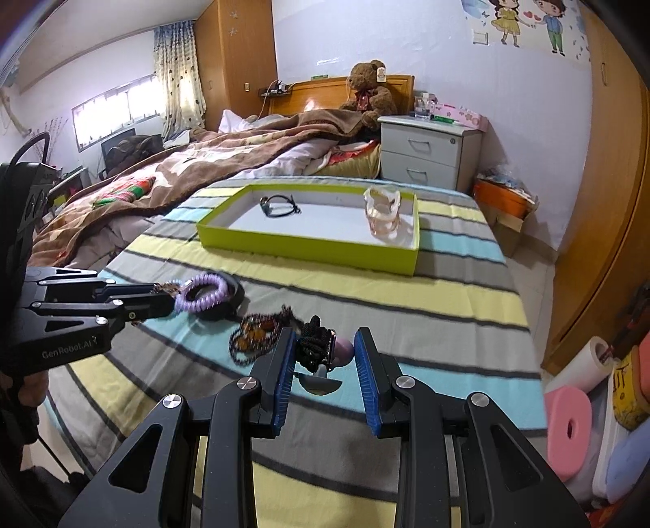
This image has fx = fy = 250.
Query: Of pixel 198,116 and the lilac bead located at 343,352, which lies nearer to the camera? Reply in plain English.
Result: In this photo, of pixel 198,116 and the lilac bead located at 343,352, the one closer to the camera is the lilac bead located at 343,352.
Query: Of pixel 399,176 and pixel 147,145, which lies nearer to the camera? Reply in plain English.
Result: In this photo, of pixel 399,176 and pixel 147,145, the one closer to the camera is pixel 399,176.
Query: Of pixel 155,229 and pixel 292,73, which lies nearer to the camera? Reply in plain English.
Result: In this photo, of pixel 155,229 and pixel 292,73, the one closer to the camera is pixel 155,229.
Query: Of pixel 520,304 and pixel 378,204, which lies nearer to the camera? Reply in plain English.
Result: In this photo, of pixel 520,304 and pixel 378,204, the one closer to the camera is pixel 520,304.
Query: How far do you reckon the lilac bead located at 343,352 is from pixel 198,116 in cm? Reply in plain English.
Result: The estimated distance from pixel 198,116 to the lilac bead located at 343,352 is 300.3 centimetres.
